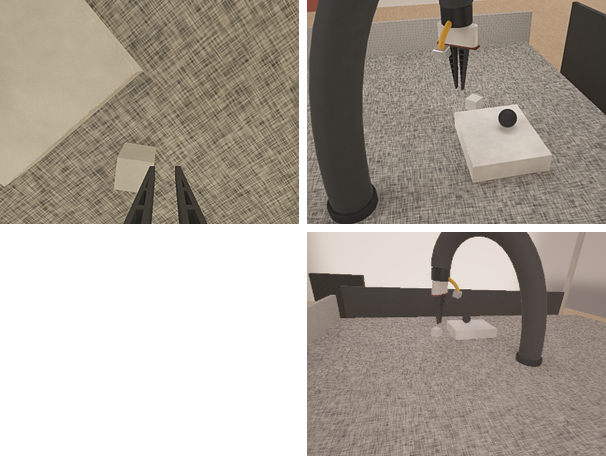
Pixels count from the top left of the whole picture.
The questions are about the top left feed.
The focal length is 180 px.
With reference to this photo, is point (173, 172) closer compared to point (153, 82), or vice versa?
point (153, 82)

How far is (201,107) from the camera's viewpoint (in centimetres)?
18.6

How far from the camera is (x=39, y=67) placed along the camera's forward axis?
0.15m

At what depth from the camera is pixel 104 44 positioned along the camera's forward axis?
138 millimetres

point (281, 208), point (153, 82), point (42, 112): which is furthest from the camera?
point (281, 208)

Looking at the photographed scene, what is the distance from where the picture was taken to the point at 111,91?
0.15m

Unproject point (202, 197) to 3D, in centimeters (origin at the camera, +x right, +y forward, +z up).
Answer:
(6.5, 21.2, -10.5)

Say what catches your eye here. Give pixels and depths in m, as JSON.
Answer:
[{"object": "box", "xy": [35, 78], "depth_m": 0.149}, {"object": "cube", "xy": [133, 166], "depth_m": 0.170}]

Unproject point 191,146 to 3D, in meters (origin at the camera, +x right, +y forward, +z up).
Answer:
(0.048, 0.198, -0.039)

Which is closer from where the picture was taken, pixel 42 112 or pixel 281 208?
pixel 42 112

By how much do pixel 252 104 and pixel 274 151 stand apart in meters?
0.06

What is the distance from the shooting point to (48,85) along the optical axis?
0.491 ft

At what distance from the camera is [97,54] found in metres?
0.14

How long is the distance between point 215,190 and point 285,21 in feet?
0.64

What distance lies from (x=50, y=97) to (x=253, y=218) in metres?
0.26

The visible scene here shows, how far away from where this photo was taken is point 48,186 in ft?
0.74

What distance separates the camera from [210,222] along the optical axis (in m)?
0.22

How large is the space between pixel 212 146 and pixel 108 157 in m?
0.12
